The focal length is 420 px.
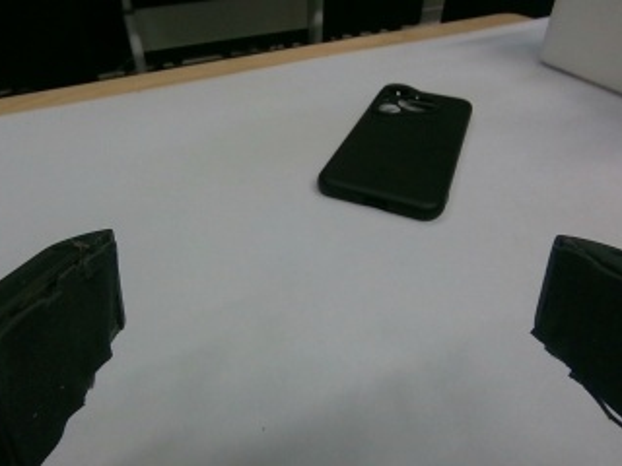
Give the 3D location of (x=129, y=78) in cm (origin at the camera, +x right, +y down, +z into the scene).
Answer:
(-19.8, -16.9, 44.9)

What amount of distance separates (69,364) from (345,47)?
0.542 m

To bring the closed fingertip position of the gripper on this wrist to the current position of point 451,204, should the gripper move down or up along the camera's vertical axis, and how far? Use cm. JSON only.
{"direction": "up", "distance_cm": 2.5}

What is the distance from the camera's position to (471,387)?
169mm

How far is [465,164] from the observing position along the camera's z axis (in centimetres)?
29.6

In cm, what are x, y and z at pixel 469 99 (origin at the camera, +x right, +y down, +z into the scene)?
(13.8, -11.7, 37.6)

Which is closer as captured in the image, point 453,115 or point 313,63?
point 453,115

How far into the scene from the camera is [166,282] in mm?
205

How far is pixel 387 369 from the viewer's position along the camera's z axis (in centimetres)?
17.3

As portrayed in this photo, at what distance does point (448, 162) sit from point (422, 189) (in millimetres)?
38

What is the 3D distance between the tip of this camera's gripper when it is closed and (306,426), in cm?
7.5

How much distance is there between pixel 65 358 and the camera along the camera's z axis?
67mm

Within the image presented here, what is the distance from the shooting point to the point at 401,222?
245 millimetres

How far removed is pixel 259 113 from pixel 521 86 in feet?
0.817

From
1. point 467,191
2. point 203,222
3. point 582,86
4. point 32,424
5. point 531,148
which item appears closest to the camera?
point 32,424

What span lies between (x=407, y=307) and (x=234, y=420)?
0.300ft

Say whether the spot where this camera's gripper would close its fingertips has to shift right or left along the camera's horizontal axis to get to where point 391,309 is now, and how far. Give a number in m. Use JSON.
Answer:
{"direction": "right", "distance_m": 0.033}

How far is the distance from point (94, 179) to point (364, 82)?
0.846 feet

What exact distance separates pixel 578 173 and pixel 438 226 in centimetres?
12.1

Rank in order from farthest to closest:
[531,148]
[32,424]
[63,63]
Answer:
1. [63,63]
2. [531,148]
3. [32,424]

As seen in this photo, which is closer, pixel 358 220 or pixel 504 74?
pixel 358 220

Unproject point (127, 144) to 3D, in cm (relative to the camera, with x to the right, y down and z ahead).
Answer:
(-13.6, -6.5, 30.5)

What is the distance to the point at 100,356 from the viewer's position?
0.077 meters

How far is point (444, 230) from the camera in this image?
0.241 meters

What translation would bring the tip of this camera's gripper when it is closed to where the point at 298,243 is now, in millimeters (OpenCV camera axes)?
(-11, -2, 115)

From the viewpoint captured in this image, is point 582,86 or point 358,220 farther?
point 582,86

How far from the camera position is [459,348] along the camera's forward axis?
182 millimetres
